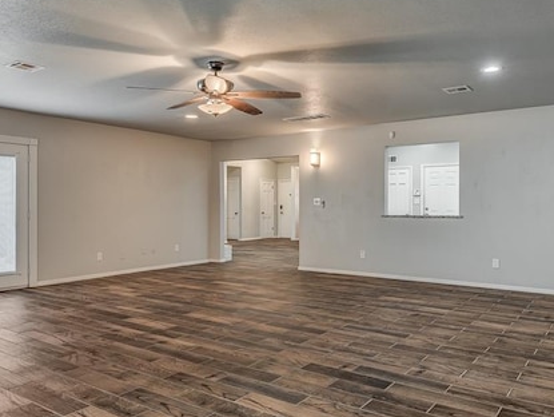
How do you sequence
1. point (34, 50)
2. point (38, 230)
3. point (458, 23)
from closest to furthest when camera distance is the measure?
1. point (458, 23)
2. point (34, 50)
3. point (38, 230)

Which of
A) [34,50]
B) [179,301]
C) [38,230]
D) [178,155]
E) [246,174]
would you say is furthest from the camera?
[246,174]

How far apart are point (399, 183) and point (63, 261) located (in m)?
7.42

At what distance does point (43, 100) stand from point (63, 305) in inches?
102

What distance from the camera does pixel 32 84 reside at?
537cm

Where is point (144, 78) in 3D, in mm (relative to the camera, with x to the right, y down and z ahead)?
(-1360, -1359, 4958)

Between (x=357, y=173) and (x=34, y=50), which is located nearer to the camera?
(x=34, y=50)

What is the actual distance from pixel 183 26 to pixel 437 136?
15.0 ft

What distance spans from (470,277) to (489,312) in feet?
5.48

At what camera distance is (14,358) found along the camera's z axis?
3.71 meters

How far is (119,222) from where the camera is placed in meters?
8.12

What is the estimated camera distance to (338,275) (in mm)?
7659

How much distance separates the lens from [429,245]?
22.6 feet

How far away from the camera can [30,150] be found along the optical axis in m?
6.95

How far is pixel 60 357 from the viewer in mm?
3710

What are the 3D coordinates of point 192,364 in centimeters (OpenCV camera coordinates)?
(-61, 116, 345)

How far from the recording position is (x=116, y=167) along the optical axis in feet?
26.4

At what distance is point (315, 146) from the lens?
26.9 feet

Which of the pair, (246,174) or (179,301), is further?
(246,174)

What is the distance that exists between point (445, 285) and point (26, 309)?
545cm

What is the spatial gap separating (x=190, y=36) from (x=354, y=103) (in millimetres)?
2776

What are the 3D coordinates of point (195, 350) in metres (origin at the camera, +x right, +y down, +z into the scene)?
(-0.65, 1.15, 3.77)

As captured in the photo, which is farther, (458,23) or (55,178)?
(55,178)
